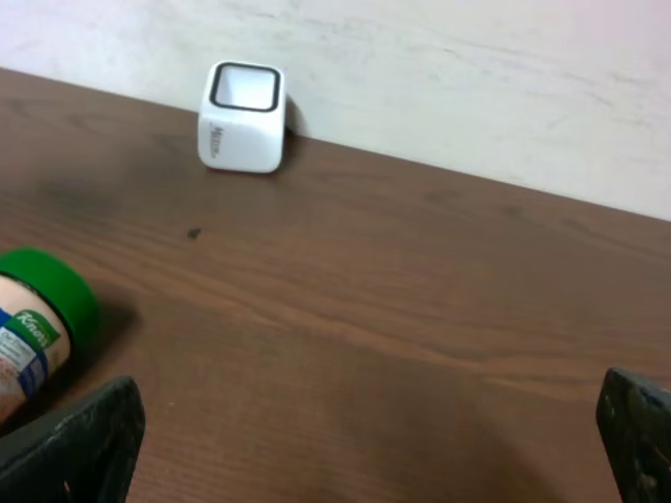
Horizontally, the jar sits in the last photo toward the left.
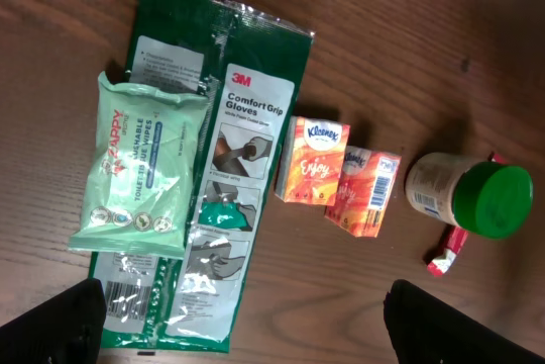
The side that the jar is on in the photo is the right.
